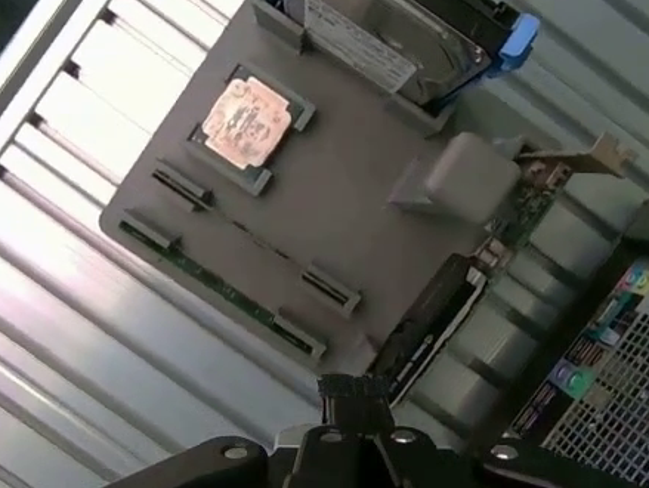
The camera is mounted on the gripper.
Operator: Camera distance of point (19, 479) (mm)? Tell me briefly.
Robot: Measured from the camera, point (19, 479) is 379 mm away.
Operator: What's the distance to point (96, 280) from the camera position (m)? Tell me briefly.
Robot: The distance from the camera to point (96, 280) is 0.368 m.
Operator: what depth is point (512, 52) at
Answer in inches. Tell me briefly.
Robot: The camera sees point (512, 52) at a depth of 8.0 in.
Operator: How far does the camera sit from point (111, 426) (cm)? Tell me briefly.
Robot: From where the picture was taken, point (111, 426) is about 37.6 cm away.
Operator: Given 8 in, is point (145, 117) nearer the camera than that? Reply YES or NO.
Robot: NO
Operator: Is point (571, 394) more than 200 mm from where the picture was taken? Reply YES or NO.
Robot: YES
